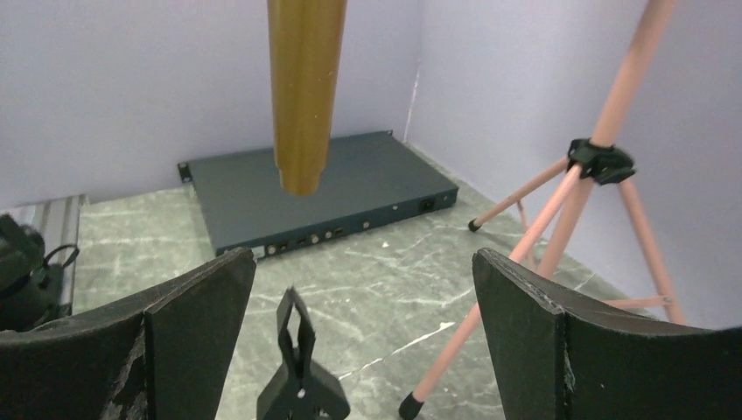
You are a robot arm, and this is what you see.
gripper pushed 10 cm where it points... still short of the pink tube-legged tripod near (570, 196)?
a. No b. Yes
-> b
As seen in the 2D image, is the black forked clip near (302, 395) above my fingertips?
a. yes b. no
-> b
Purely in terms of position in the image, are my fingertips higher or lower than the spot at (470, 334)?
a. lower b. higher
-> b
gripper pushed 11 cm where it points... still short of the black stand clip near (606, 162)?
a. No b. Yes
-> b
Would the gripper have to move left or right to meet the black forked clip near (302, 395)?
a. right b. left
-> b
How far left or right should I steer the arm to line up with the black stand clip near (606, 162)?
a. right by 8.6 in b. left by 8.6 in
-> a
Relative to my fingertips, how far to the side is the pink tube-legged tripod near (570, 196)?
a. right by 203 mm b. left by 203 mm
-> a
